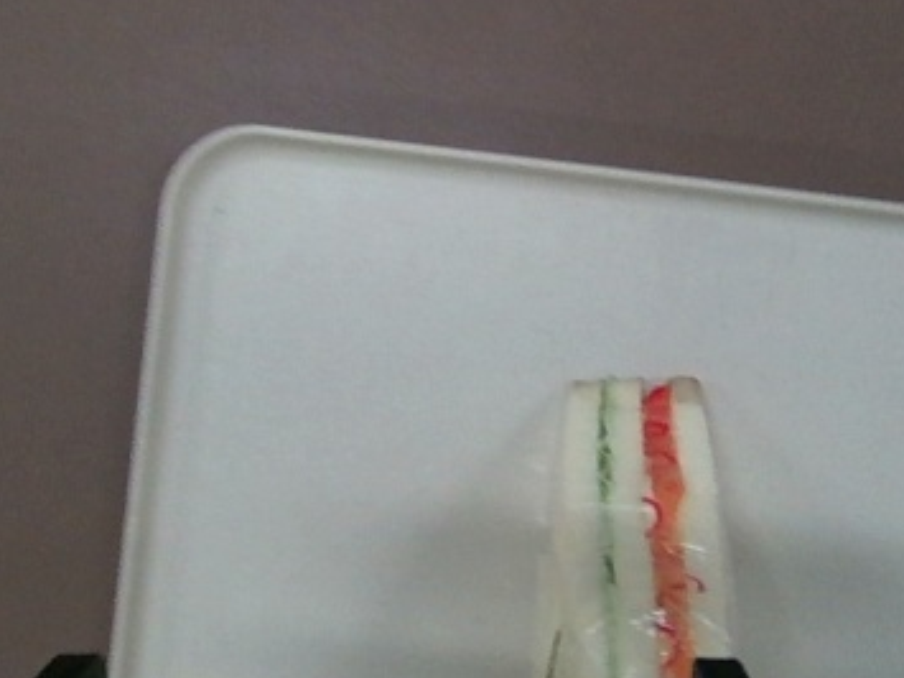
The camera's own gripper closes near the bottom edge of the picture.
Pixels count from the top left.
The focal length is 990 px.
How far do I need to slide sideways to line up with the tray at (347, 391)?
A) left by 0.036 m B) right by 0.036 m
A) left by 0.036 m
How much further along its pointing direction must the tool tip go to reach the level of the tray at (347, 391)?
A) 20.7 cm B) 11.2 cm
A) 20.7 cm
